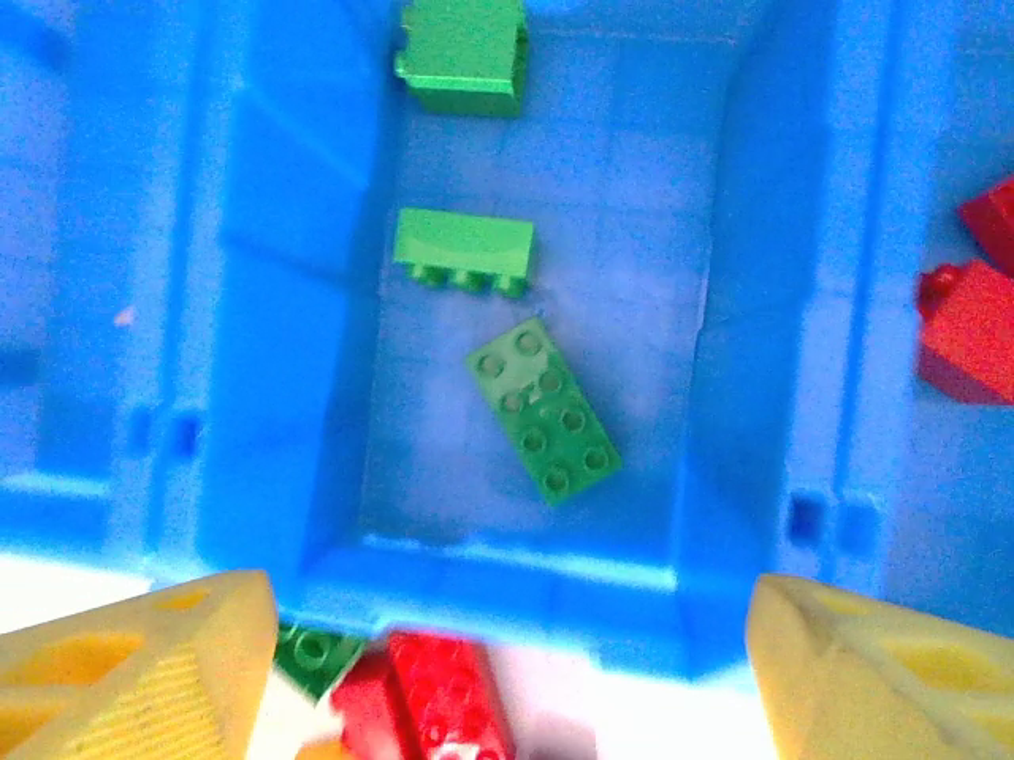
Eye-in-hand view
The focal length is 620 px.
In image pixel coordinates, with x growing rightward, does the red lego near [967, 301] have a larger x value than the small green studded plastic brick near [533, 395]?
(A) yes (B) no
A
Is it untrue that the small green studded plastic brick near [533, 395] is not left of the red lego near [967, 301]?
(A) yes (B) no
A
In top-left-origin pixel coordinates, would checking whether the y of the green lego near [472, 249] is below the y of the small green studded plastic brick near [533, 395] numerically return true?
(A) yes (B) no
A
